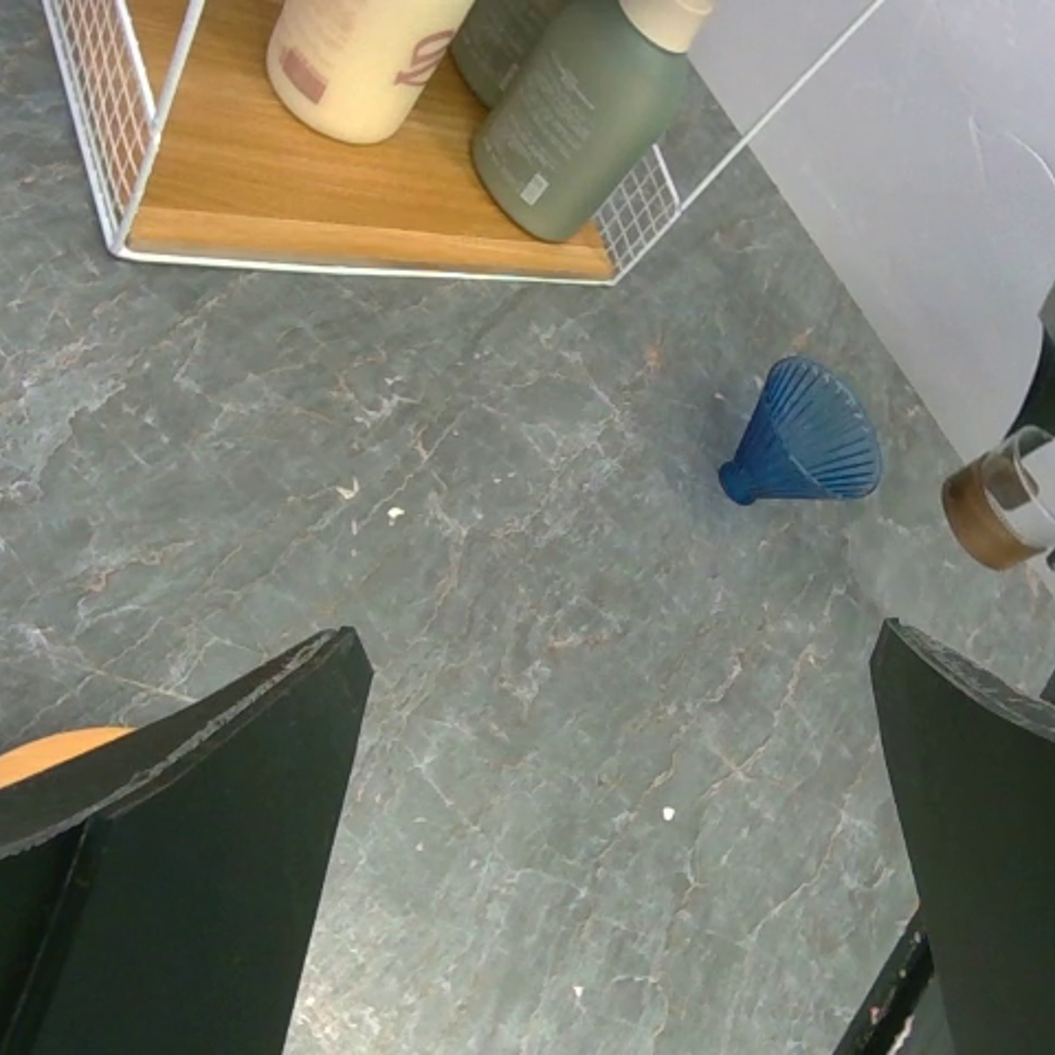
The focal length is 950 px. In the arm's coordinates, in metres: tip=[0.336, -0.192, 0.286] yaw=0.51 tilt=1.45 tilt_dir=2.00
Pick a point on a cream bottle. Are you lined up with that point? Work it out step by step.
Cream bottle: pixel (357, 49)
Where the gripper would land, going straight down: (213, 906)
Gap right in the image ≈ -0.033 m (measured in the arm's xy plane; from this camera angle, the point appears right of the landing spot)
Gap up in the image ≈ 0.384 m
Image right, in the arm's axes = (cos(yaw), sin(yaw)) = (cos(0.51), sin(0.51)) = (0.873, 0.488)
Image up, in the arm's axes = (-sin(yaw), cos(yaw)) = (-0.488, 0.873)
Move = gap right × image right + gap up × image up = -0.033 × (0.873, 0.488) + 0.384 × (-0.488, 0.873) = (-0.216, 0.319) m
Goal = tip + move = (0.336, -0.192) + (-0.216, 0.319) = (0.120, 0.127) m
Length of the move = √((-0.216)² + 0.319²) = 0.385 m
Lined up (within 0.02 m)? 0.385 ≥ 0.02, so no
